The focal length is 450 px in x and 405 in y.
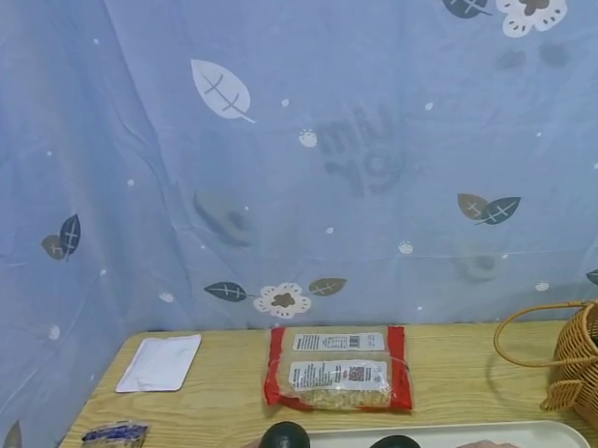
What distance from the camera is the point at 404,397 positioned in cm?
60.0

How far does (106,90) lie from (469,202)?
1.538 feet

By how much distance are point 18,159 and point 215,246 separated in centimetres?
24.9

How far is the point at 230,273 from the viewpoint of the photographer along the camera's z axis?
0.73m

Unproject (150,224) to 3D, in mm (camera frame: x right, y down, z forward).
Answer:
(-205, 3, 693)

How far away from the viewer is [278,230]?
676 mm

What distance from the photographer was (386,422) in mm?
596

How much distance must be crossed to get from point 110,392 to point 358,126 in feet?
1.84

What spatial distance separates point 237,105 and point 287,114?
0.06 m

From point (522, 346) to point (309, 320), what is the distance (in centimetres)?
36.1

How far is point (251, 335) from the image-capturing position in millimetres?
796

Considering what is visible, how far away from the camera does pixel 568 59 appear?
486 mm

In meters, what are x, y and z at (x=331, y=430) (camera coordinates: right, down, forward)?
(0.042, 0.310, 0.588)

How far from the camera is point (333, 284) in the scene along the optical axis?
73.0 cm

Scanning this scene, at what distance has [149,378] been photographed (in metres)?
0.71

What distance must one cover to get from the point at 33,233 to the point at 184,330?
1.012 ft

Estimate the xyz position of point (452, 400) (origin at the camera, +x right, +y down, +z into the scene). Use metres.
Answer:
(0.222, 0.287, 0.612)

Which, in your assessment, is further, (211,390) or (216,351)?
(216,351)

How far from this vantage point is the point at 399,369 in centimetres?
63.2
